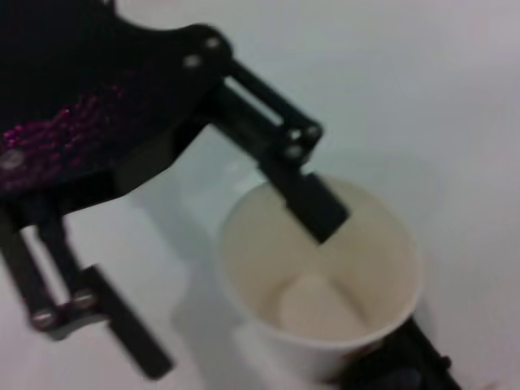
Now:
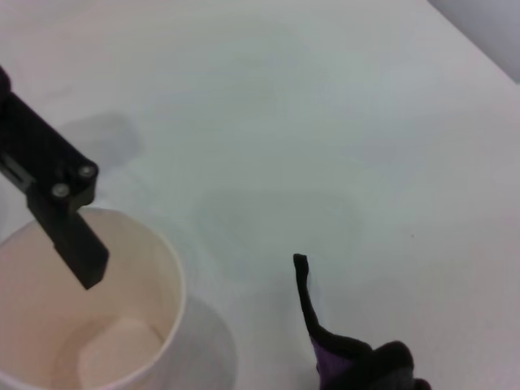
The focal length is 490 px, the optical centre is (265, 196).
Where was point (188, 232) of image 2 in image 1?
hidden
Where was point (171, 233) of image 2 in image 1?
hidden
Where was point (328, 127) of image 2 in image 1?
[458, 76]
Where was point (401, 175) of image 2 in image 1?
out of view
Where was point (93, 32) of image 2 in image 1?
out of view
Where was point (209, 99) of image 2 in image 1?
[329, 55]
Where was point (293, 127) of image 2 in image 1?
[420, 78]
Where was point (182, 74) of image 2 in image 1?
[300, 31]
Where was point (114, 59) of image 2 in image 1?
[233, 22]
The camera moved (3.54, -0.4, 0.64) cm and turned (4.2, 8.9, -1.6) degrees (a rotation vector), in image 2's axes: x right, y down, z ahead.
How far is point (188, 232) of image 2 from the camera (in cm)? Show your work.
In image 1: hidden, so can't triangulate
Depth ≈ 30.0 cm
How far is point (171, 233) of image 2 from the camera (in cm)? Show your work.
In image 1: hidden, so can't triangulate
Depth ≈ 29.9 cm
